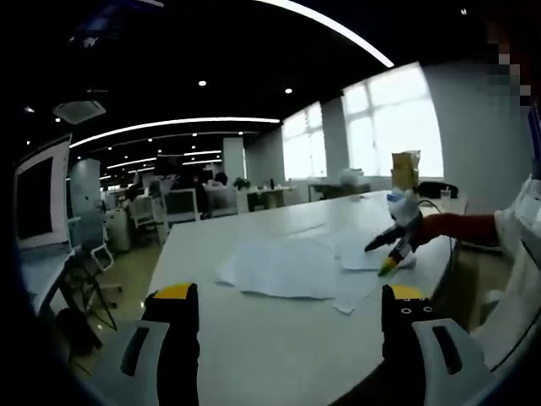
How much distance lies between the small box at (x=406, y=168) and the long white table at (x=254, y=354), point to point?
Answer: About 6.3 feet, straight-line.
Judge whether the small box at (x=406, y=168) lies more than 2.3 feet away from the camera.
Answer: yes
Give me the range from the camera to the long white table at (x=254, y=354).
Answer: Somewhere near 0.6 feet.
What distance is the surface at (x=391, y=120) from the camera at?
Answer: About 7.3 feet.
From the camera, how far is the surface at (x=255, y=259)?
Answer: Maybe 1.6 feet.
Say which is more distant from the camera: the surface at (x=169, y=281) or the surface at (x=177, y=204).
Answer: Looks like the surface at (x=177, y=204).
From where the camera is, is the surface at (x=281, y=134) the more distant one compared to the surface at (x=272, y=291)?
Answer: yes
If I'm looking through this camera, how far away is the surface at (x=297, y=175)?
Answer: About 15.5 feet.
